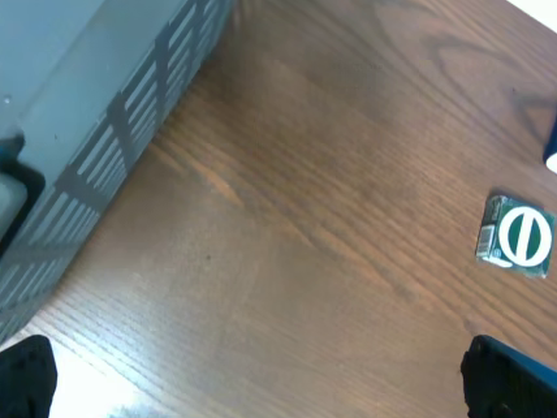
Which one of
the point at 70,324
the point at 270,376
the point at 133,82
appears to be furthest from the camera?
the point at 270,376

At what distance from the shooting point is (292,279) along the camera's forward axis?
0.388m

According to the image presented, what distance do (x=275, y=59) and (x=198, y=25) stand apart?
18.7 cm

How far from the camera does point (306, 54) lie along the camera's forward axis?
42.2cm

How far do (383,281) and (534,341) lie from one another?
171mm

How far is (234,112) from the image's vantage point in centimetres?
39.8

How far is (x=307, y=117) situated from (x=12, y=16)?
280mm

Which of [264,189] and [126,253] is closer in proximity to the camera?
[126,253]

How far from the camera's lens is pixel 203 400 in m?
0.358

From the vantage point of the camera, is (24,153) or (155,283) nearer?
(24,153)

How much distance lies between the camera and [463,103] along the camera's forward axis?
45.3 cm

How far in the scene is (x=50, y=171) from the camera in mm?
150

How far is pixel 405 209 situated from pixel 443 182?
51 mm

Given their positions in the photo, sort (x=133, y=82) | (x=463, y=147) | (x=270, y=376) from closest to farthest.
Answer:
(x=133, y=82) < (x=270, y=376) < (x=463, y=147)

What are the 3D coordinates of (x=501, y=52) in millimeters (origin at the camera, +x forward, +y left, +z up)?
(472, -243, 170)

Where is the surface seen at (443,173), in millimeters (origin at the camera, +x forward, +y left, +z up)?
(436, -166, 35)

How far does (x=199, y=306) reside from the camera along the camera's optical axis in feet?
1.205

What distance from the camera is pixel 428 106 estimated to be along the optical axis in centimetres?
44.4

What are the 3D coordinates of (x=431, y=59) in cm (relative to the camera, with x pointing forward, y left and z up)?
(45.2, -16.0, 15.7)

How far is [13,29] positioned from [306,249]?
32.5 cm

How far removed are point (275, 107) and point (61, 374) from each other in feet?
0.986

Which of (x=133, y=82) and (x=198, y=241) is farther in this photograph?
(x=198, y=241)

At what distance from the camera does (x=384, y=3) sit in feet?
1.475
